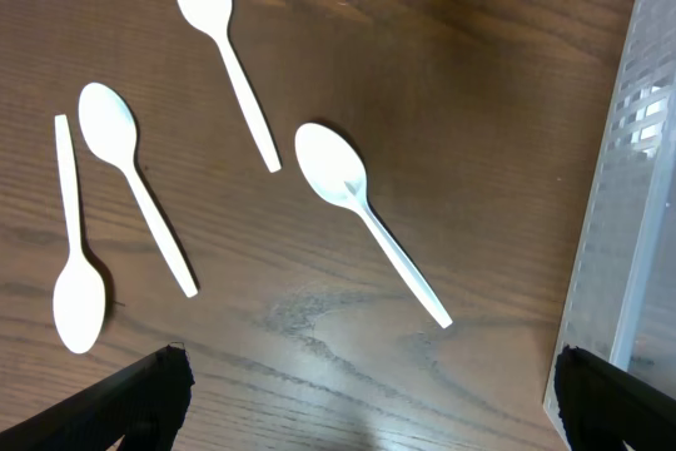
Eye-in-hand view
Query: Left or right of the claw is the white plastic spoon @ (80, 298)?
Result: Left.
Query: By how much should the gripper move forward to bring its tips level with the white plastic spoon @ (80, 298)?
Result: 6.3in.
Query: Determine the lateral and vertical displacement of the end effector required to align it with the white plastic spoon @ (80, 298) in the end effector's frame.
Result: Left: 7.9in; down: 3.9in.
